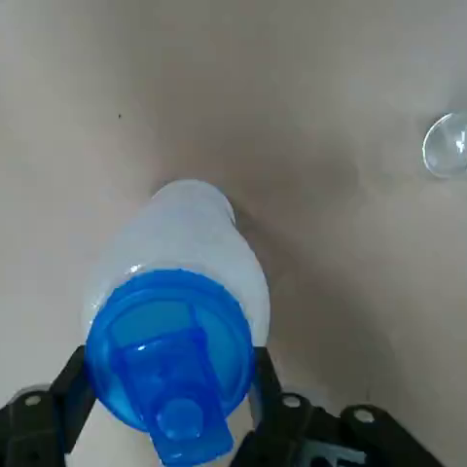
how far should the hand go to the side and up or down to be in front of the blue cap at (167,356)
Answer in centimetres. Left: 0.0 centimeters, up: 1.5 centimeters.
